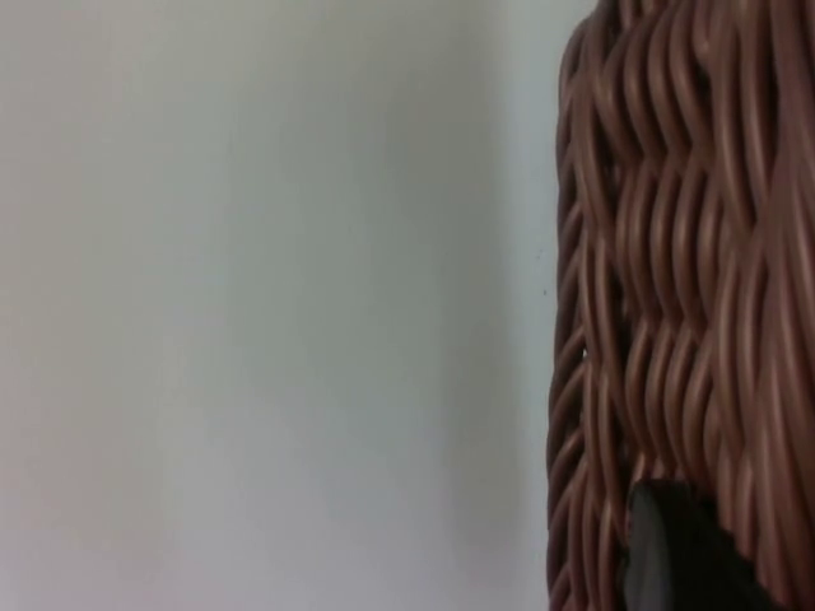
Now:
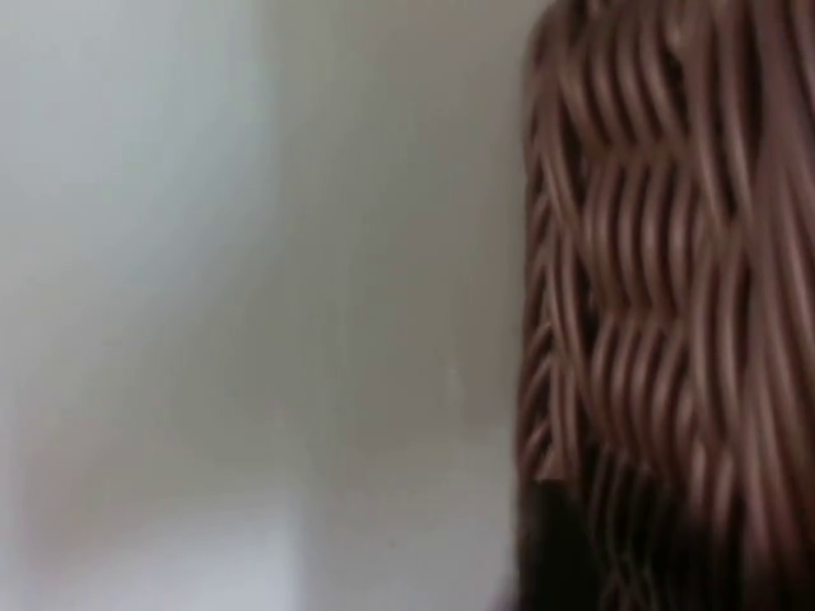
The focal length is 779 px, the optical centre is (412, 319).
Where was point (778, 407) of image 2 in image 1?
moved
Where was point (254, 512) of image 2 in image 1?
[203, 93]
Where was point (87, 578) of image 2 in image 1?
[128, 90]
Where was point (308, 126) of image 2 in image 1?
out of view
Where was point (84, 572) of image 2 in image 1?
[127, 87]
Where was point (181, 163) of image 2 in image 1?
out of view
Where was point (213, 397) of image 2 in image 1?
[187, 34]
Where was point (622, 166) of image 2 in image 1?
moved
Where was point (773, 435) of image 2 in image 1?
moved
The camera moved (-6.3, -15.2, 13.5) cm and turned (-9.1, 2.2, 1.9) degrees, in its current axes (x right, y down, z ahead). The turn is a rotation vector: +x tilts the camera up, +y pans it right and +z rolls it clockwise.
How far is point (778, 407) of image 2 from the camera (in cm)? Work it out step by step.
In image 1: it moved, so can't triangulate
Depth by eye ≈ 9.3 cm
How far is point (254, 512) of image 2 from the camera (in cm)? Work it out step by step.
In image 1: (203, 93)
Lens distortion: small
Without the rotation = (203, 93) rotated by (9.1, -2.2, -1.9) degrees = (146, -44)
Parallax in y = -44 − 512 = -556 px
Pixels from centre = -44 − 319 = -363 px
Depth = (focal length × move down − pixels from centre × move ahead) ÷ parallax = (779 × (-15.2) − (-363) × 13.5) ÷ (-556) = (-11840.8 − (-4900.5)) ÷ (-556) = -6940.3 ÷ (-556) = 12.5 cm
